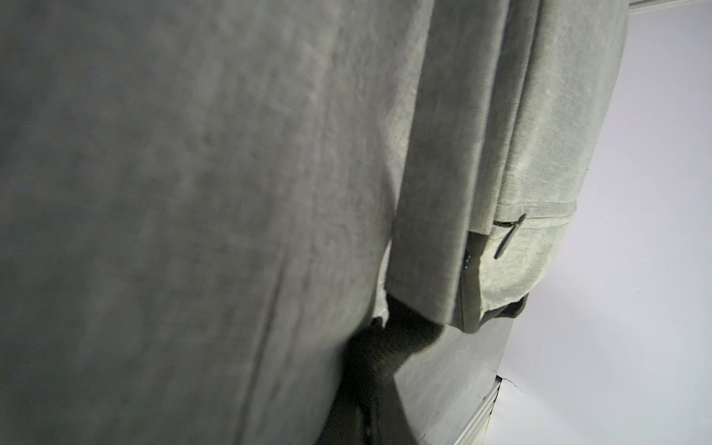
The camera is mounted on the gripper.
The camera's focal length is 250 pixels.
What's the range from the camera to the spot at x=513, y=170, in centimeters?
11.6 cm
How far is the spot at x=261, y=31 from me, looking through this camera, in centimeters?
5.4 cm
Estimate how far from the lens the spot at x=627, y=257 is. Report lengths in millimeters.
426 mm
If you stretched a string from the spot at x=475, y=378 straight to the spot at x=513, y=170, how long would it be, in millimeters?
364 mm
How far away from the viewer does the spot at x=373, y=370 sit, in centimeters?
7.7 cm
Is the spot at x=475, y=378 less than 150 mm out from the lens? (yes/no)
No
